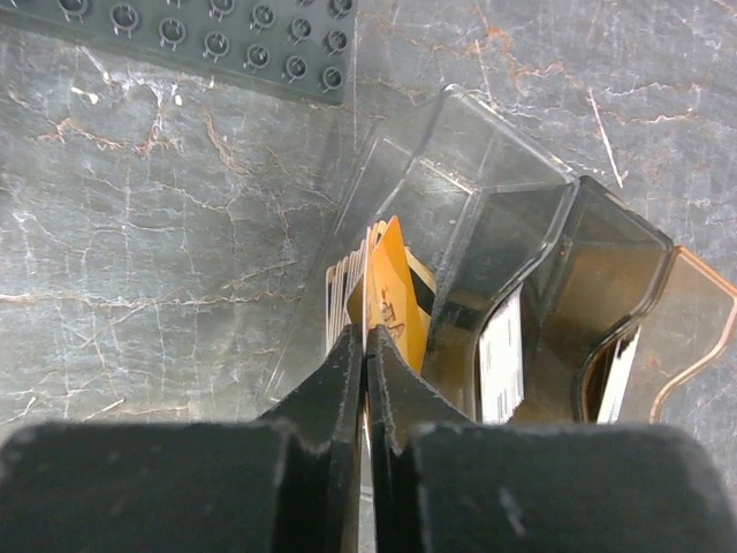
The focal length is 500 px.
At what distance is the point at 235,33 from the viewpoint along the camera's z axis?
194 millimetres

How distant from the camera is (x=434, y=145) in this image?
0.858 feet

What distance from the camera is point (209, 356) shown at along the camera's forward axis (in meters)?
0.225

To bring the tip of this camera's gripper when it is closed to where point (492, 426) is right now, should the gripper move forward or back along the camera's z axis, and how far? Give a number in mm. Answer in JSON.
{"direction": "back", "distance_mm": 115}

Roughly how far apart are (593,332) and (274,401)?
0.178 meters

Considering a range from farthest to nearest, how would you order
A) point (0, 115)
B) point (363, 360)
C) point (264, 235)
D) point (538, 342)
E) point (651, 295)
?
point (538, 342) > point (651, 295) > point (264, 235) > point (0, 115) > point (363, 360)

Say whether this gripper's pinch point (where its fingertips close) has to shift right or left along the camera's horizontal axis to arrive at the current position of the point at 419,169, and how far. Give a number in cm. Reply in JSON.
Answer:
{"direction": "right", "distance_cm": 2.8}

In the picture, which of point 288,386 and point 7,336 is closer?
point 7,336

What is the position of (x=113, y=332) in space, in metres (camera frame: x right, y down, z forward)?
(-0.106, 0.023, 0.207)

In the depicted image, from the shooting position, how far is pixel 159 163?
0.677 feet

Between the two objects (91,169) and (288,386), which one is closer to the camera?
(91,169)

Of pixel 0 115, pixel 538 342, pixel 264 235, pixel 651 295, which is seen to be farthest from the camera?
pixel 538 342

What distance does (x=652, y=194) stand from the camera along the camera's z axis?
0.343 meters

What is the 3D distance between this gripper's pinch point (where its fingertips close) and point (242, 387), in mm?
108

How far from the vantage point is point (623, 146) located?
1.065ft

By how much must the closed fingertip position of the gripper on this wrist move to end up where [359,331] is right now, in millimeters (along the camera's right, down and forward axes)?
(-1, -2, -9)

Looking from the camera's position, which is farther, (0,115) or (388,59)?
(388,59)

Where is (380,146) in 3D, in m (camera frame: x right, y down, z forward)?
(0.006, -0.065, 0.249)

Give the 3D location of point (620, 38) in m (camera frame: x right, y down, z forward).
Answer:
(0.159, -0.150, 0.311)

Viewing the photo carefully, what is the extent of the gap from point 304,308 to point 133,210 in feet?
0.285

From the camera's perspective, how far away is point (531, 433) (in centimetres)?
3.4

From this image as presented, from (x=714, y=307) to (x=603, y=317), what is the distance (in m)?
0.074

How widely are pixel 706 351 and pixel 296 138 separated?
27.2 cm

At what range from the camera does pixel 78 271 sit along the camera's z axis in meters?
0.199

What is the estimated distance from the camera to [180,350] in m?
0.219

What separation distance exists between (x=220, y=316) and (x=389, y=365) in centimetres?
13.7

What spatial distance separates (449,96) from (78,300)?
19.9 cm
